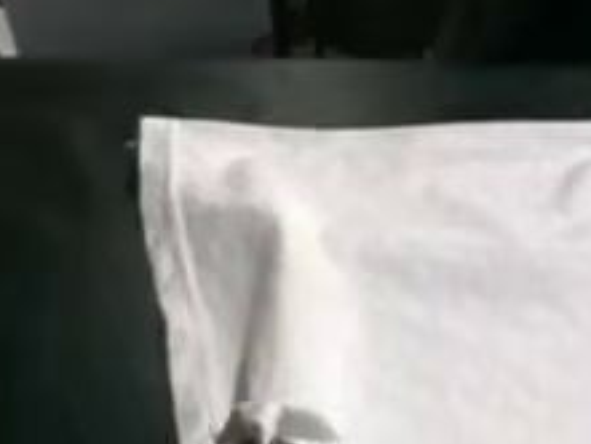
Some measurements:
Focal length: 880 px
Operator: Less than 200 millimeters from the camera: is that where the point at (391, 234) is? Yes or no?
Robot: No
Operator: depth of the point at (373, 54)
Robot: About 1638 millimeters
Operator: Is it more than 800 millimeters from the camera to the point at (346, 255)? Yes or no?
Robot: No
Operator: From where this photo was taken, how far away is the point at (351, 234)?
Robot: About 384 millimeters
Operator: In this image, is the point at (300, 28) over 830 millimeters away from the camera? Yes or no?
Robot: Yes
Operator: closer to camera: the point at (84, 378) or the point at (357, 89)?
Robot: The point at (84, 378)
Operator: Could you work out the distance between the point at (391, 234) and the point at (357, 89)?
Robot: About 145 millimeters
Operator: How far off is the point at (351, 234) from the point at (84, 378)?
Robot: About 133 millimeters
